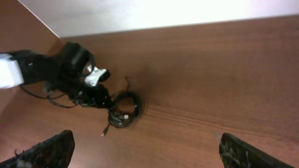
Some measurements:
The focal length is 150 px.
### From the jaws, how far left or right is the coil near (x=124, y=110) (metres)?
Left: 0.086 meters.

### how far in front of the tool tip is the coil near (x=124, y=110), along the approach
Answer in metres.
Approximately 0.367 meters.

